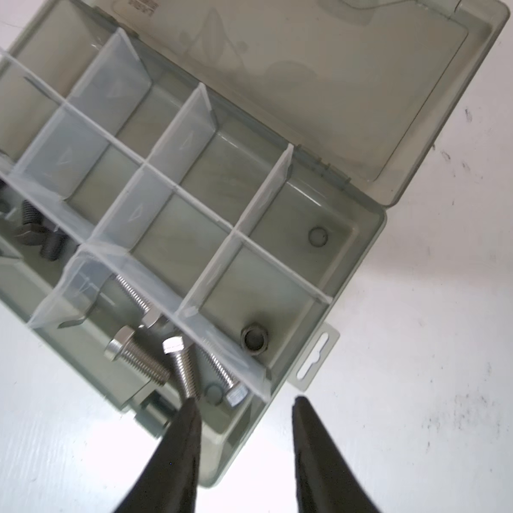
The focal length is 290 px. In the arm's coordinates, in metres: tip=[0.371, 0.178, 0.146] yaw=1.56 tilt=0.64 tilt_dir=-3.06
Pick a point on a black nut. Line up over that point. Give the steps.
Black nut: pixel (255, 334)
Where the gripper would land: (254, 351)
Gap right in the image ≈ 0.001 m
Gap up in the image ≈ 0.011 m
Image right, in the arm's axes = (cos(yaw), sin(yaw)) = (cos(1.56), sin(1.56)) = (0.011, 1.000)
Image up, in the arm's axes = (-sin(yaw), cos(yaw)) = (-1.000, 0.011)
Move = gap right × image right + gap up × image up = 0.001 × (0.011, 1.000) + 0.011 × (-1.000, 0.011) = (-0.011, 0.001) m
Target = tip + move = (0.371, 0.178) + (-0.011, 0.001) = (0.360, 0.179) m
Distance to move = √((-0.011)² + 0.001²) = 0.011 m
Lined up to begin with (within 0.02 m)? 0.011 < 0.02, so yes
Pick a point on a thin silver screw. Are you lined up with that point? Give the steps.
Thin silver screw: pixel (123, 348)
Where the gripper would land: (254, 351)
Gap right in the image ≈ -0.096 m
Gap up in the image ≈ 0.002 m
Image right, in the arm's axes = (cos(yaw), sin(yaw)) = (cos(1.56), sin(1.56)) = (0.011, 1.000)
Image up, in the arm's axes = (-sin(yaw), cos(yaw)) = (-1.000, 0.011)
Move = gap right × image right + gap up × image up = -0.096 × (0.011, 1.000) + 0.002 × (-1.000, 0.011) = (-0.003, -0.096) m
Target = tip + move = (0.371, 0.178) + (-0.003, -0.096) = (0.368, 0.082) m
Distance to move = √((-0.003)² + (-0.096)²) = 0.096 m
Lined up (within 0.02 m)? 0.096 ≥ 0.02, so no
